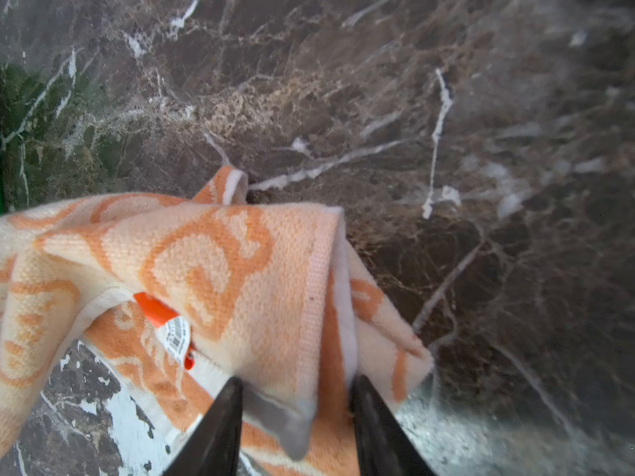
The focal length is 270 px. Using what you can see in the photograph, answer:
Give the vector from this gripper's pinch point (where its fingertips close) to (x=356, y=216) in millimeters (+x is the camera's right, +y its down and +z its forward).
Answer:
(26, -59, 30)

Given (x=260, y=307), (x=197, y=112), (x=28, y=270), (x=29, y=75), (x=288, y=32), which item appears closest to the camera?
(x=260, y=307)

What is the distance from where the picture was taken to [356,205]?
0.123 meters

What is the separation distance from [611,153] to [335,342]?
10.5 cm

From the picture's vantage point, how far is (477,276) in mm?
107

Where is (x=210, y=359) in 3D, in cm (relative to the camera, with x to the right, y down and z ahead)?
(-3.8, 4.0, 9.1)

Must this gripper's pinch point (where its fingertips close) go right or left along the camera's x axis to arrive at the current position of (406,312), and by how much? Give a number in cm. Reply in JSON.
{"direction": "right", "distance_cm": 4.6}

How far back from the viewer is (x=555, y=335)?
9.9 centimetres

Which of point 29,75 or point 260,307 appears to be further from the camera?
point 29,75

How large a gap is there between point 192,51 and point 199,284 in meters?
0.149

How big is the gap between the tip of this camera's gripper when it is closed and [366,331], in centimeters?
3.3

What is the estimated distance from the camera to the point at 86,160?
0.204m

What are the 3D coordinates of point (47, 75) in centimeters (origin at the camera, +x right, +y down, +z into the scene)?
(-25.0, -14.1, 22.5)

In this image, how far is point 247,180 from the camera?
0.143 metres

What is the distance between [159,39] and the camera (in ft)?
0.556

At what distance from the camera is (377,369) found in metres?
0.091

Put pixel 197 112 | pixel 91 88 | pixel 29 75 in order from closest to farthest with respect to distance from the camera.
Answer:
pixel 197 112, pixel 91 88, pixel 29 75

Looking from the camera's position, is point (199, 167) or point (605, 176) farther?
point (199, 167)

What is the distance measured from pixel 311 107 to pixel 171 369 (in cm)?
14.2

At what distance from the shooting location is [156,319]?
0.099m

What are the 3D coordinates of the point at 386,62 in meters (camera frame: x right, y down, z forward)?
(0.029, -0.070, 0.118)

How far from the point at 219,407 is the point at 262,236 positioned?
1.91 inches

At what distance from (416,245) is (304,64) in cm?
9.7

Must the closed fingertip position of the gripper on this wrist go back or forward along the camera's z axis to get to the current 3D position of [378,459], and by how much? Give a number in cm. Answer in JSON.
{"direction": "back", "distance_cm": 2.8}

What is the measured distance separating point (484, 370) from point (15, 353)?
0.194 meters

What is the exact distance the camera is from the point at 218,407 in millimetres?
75

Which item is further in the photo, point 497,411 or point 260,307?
point 497,411
